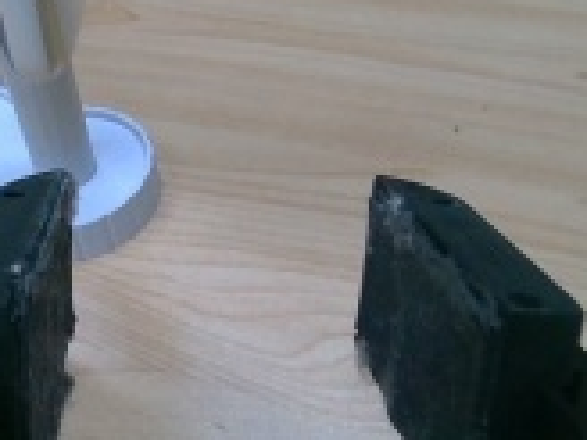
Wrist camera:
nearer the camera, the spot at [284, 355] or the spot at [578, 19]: the spot at [284, 355]
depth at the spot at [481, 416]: 81 mm
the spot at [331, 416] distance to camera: 203 mm
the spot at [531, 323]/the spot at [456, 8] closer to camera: the spot at [531, 323]
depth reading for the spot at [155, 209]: 249 mm
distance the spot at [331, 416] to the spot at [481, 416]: 126 mm
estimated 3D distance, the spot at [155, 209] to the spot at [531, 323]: 185 mm
